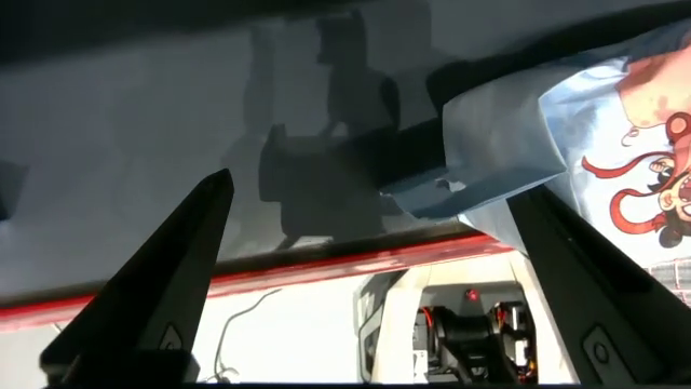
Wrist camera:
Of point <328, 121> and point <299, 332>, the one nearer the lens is point <328, 121>.
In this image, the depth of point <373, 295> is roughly 42.5 inches.
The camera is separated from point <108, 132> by 8.2 inches.
